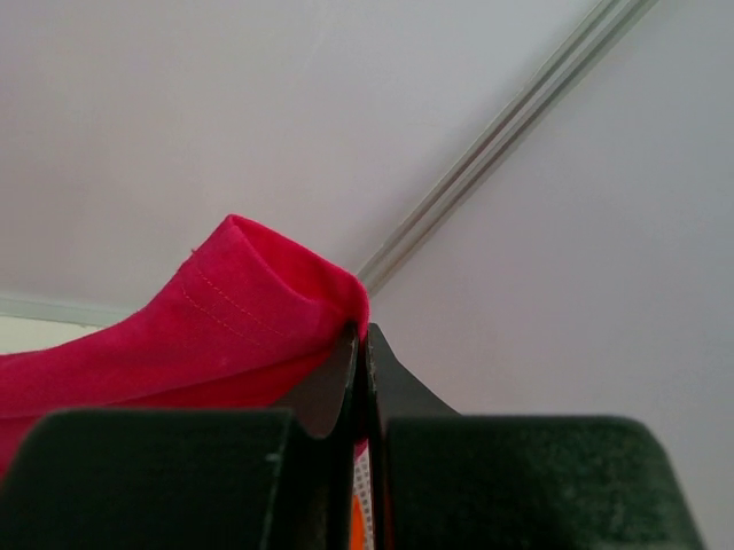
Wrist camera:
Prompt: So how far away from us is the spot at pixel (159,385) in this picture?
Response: 14.1 cm.

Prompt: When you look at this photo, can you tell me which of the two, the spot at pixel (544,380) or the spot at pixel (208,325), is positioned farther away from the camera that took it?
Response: The spot at pixel (544,380).

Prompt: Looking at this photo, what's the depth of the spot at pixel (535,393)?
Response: 46.7 cm.

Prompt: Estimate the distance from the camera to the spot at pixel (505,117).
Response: 52.3 cm.

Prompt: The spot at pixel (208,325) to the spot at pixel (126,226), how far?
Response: 44.2 cm.

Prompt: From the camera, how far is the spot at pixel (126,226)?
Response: 51.3 cm.

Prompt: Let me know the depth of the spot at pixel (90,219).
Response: 49.3 cm.

